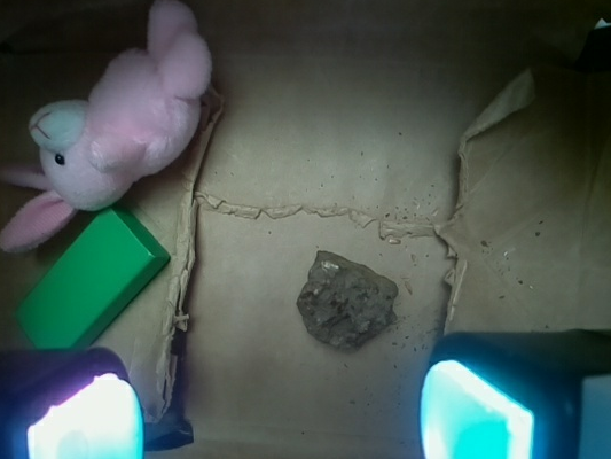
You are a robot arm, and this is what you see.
1. Depth reading at point (580, 145) (millimetres)? Just the number.
148
2. Is point (233, 406) more distant from the camera than 300 millimetres? Return a boolean.
False
3. How far away from the viewer does the green block at (93, 279) sit (millimetres)? Just the number.
138
4. Give an estimate of the distance between point (63, 121) and the green block at (93, 279). Measure in millimetres. Just the number.
60
